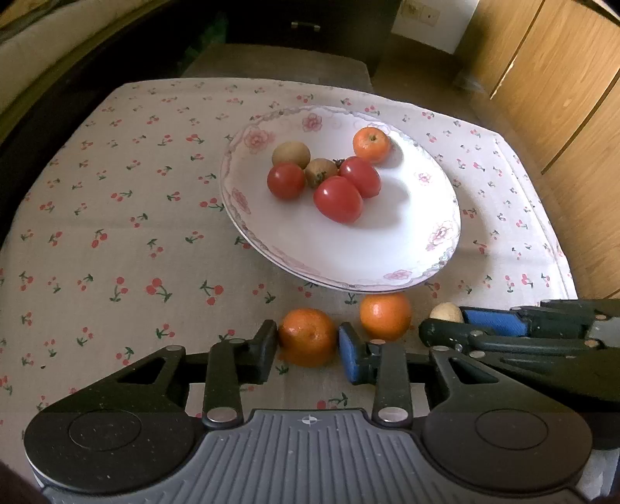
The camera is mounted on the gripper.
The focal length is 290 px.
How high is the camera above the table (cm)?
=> The camera is 17.6 centimetres above the table.
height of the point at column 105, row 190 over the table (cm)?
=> Relative to the table, the height of the point at column 105, row 190 is 0.0 centimetres.
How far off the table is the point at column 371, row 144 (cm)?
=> The point at column 371, row 144 is 3.5 centimetres above the table.
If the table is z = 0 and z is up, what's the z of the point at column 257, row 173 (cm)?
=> Measured up from the table, the point at column 257, row 173 is at 1.6 centimetres.
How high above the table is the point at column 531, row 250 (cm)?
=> Measured up from the table, the point at column 531, row 250 is at 1.6 centimetres.
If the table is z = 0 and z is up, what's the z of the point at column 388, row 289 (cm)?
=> Relative to the table, the height of the point at column 388, row 289 is 3.9 centimetres.
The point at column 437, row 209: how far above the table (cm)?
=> Relative to the table, the height of the point at column 437, row 209 is 2.9 centimetres.
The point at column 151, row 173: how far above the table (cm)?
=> Relative to the table, the height of the point at column 151, row 173 is 0.0 centimetres.
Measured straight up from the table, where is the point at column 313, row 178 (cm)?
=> Relative to the table, the height of the point at column 313, row 178 is 2.6 centimetres.
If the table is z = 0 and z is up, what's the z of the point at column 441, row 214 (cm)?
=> The point at column 441, row 214 is 3.1 centimetres above the table.
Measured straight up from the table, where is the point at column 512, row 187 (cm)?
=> The point at column 512, row 187 is 1.7 centimetres above the table.
